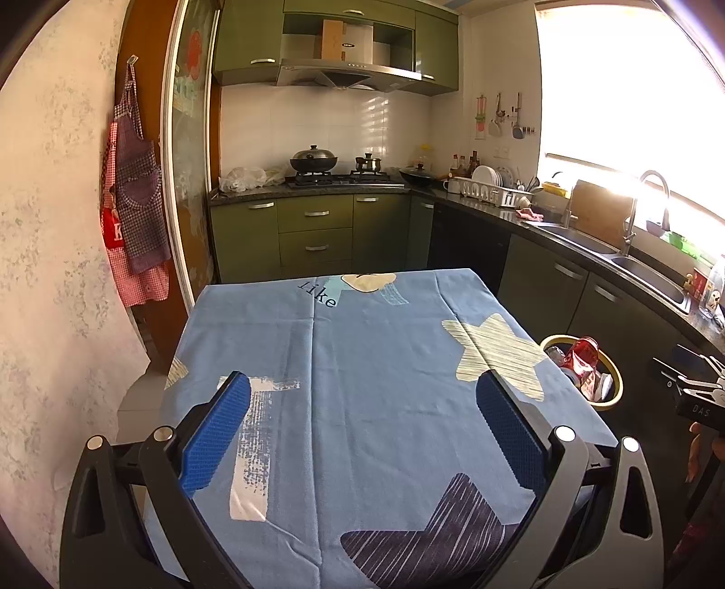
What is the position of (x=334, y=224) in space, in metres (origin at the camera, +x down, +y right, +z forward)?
(-0.462, -0.156, 1.702)

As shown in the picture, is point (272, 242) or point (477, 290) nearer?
point (477, 290)

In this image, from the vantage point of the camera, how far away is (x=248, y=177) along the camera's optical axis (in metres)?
1.643

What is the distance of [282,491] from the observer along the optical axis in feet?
0.732

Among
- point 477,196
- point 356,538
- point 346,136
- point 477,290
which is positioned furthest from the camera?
point 346,136

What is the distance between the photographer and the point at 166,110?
620 millimetres

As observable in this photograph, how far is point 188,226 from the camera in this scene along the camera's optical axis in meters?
1.054

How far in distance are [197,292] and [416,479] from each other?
1.241m

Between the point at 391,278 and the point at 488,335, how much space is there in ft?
0.808

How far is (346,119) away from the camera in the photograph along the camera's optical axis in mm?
1858

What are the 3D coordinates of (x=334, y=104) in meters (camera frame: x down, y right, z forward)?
(-1.496, -0.196, 1.765)

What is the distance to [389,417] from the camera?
317 millimetres

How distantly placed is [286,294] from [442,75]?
206.3cm

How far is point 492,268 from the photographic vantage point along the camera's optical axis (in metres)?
1.186

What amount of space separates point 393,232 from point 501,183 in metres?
0.805

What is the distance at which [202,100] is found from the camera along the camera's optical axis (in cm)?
113.1

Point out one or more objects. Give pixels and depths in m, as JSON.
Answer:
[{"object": "table", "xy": [362, 354], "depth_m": 0.421}]

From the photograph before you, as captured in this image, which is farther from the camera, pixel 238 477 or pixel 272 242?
pixel 272 242
